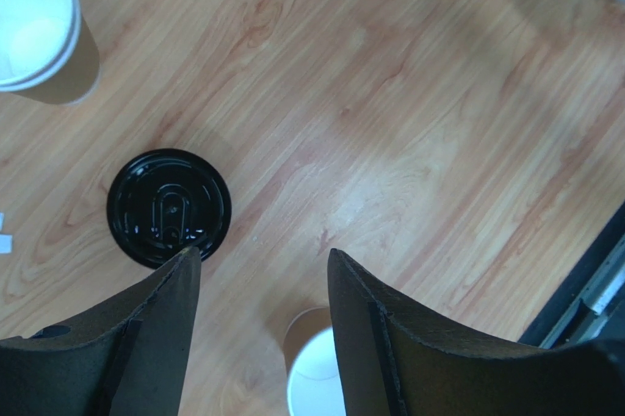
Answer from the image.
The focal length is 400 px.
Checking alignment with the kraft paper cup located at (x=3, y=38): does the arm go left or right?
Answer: left
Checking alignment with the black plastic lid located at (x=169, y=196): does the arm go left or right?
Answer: left
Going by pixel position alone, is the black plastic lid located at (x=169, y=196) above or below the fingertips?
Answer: above
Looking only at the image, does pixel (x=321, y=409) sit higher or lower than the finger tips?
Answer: lower
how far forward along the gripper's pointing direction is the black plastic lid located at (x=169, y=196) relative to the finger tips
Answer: roughly 12.3 cm
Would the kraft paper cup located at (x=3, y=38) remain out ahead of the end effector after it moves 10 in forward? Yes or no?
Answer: no
